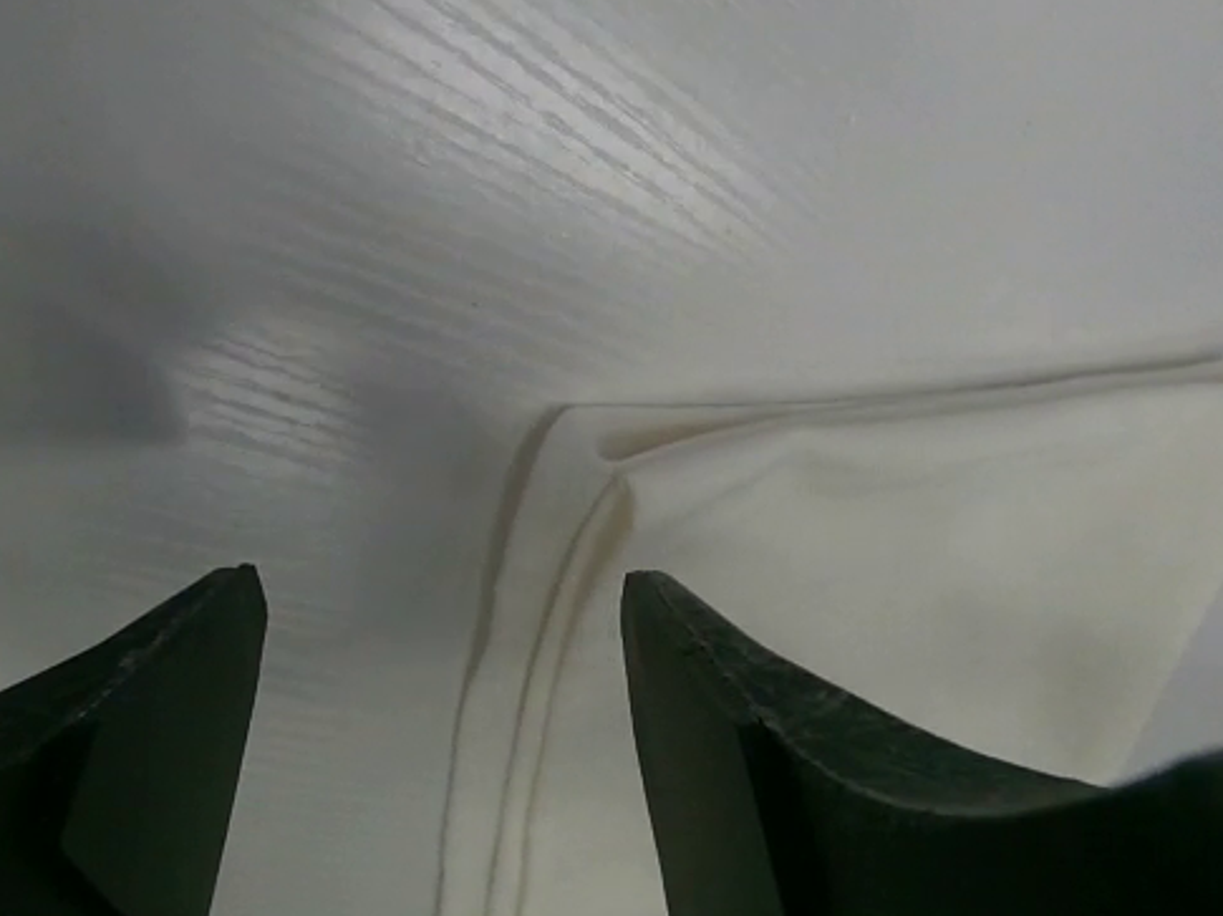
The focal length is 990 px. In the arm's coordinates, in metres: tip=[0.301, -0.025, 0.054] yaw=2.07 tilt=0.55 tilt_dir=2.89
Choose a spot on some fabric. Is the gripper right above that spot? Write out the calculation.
Fabric: at (1002, 563)
Spot straight below the gripper: (355, 461)
Error right in the image ≈ 0.194 m
Error up in the image ≈ -0.075 m
Image right, in the arm's axes = (cos(yaw), sin(yaw)) = (cos(2.07), sin(2.07)) = (-0.479, 0.878)
Image up, in the arm's axes = (-sin(yaw), cos(yaw)) = (-0.878, -0.479)
Move = error right × image right + error up × image up = 0.194 × (-0.479, 0.878) + (-0.075) × (-0.878, -0.479) = (-0.027, 0.206) m
Target = tip + move = (0.301, -0.025) + (-0.027, 0.206) = (0.274, 0.181) m
Distance to move = √((-0.027)² + 0.206²) = 0.208 m
Lined up (within 0.02 m)? 0.208 ≥ 0.02, so no
